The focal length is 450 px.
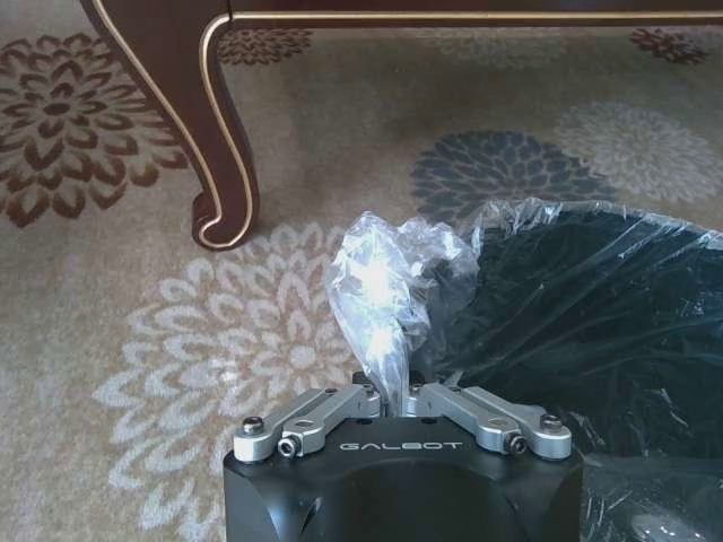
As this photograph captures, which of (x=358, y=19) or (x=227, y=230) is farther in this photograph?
(x=227, y=230)

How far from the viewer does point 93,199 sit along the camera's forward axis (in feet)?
2.204

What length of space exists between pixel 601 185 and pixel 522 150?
0.156 m

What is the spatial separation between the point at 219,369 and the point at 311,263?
0.195m

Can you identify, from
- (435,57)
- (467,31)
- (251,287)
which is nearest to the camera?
(251,287)

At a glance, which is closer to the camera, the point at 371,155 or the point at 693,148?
the point at 371,155

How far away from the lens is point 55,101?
812 millimetres

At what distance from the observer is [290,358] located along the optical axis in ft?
1.776

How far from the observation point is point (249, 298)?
58.9 cm

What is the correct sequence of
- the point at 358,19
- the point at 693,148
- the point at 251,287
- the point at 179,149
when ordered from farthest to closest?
the point at 693,148 → the point at 179,149 → the point at 251,287 → the point at 358,19

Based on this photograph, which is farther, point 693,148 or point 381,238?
point 693,148

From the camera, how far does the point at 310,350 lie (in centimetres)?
55.0

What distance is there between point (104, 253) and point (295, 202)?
0.281 m

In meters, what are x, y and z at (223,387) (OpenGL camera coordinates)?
(-0.162, -0.127, -0.511)

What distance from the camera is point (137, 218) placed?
658mm

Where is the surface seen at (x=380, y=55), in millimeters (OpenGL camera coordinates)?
(38, 517, -1036)

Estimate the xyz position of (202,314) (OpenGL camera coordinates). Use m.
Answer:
(-0.205, -0.048, -0.568)

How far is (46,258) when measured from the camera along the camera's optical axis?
598mm

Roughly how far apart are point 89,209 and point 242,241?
0.240 metres

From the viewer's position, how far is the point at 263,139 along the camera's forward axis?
0.800 meters

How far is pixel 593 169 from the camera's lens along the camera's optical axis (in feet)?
2.743

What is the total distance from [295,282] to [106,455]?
29.1 cm

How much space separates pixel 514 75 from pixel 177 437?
3.352 ft
